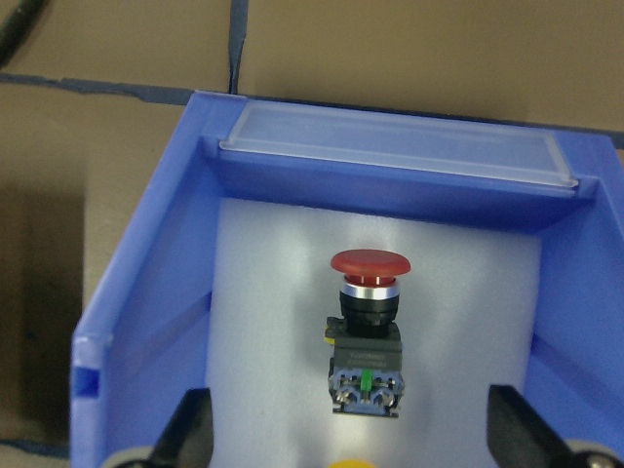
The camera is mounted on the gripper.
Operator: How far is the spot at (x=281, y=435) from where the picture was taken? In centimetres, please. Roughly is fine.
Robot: ~26 cm.
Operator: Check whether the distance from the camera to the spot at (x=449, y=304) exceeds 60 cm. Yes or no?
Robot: No.
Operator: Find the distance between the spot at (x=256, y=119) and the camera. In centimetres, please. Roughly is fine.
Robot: ~21 cm.
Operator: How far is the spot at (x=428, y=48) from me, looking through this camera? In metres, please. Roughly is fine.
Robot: ~0.26 m.
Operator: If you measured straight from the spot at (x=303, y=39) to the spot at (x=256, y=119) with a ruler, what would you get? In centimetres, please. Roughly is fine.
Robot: ~8 cm.
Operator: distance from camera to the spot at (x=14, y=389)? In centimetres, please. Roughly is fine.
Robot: ~30 cm.
